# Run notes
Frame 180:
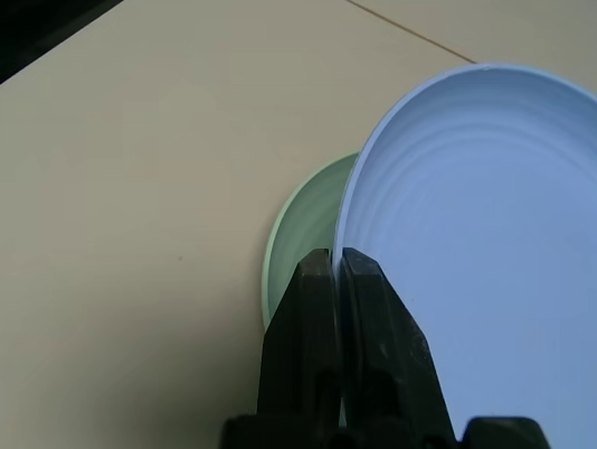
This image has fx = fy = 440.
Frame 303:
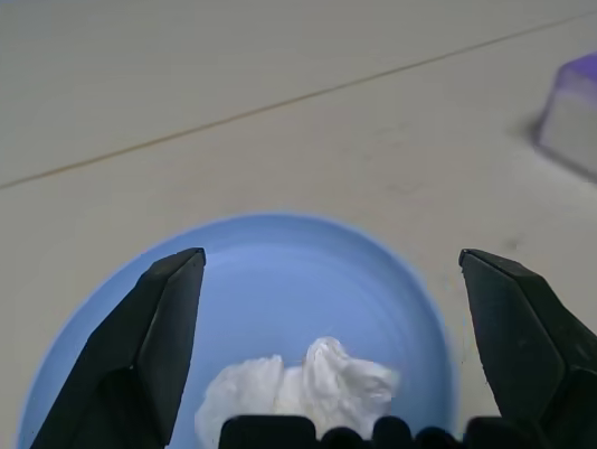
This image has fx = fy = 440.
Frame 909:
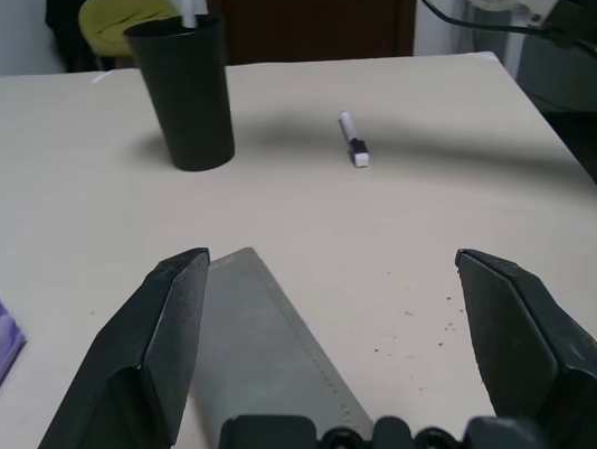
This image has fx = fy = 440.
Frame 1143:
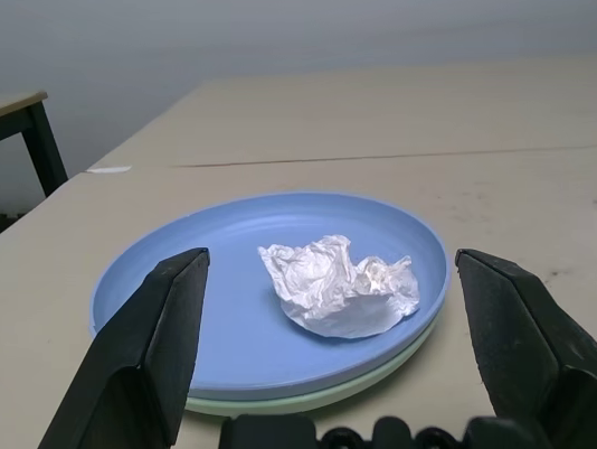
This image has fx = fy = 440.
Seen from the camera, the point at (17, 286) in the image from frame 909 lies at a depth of 291 mm.
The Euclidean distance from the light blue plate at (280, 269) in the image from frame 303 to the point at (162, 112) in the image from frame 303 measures 270 mm.
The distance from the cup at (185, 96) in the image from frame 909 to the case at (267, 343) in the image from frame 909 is 245 mm.
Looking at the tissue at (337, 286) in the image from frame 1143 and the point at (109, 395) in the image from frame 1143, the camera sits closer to the point at (109, 395) in the image from frame 1143.
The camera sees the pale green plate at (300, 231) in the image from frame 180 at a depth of 213 mm.
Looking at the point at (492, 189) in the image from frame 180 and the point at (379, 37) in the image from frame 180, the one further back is the point at (379, 37) in the image from frame 180.
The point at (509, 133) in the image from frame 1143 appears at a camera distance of 522 mm.
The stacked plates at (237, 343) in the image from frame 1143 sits 226 mm from the camera.
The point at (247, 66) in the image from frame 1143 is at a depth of 1291 mm.
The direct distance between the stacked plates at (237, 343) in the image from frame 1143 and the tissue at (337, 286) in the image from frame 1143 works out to 65 mm.
